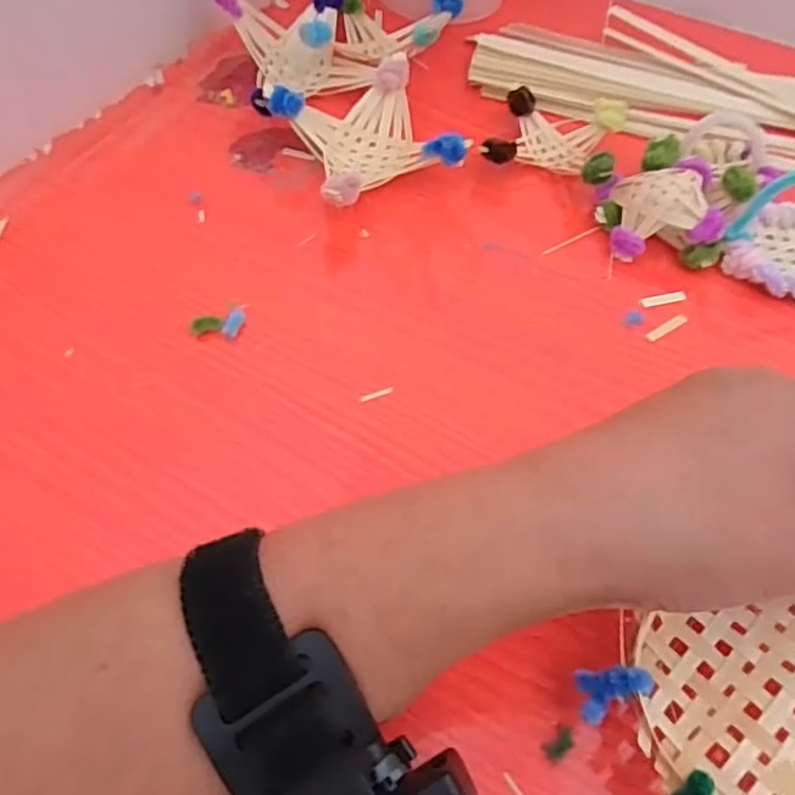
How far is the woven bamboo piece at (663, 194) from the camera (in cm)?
36.5
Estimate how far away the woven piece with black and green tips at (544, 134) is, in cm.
39.3
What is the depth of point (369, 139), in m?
0.36
